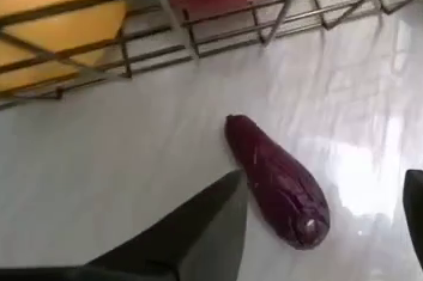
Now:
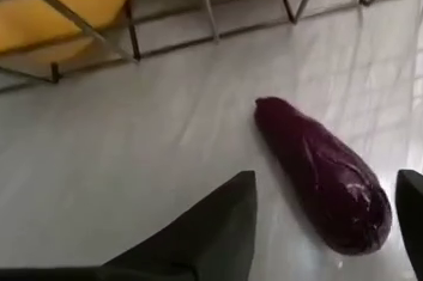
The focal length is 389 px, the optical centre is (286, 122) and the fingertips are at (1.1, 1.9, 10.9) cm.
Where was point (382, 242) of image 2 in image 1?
[322, 239]
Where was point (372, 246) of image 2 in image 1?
[313, 243]
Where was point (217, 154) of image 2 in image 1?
[195, 163]
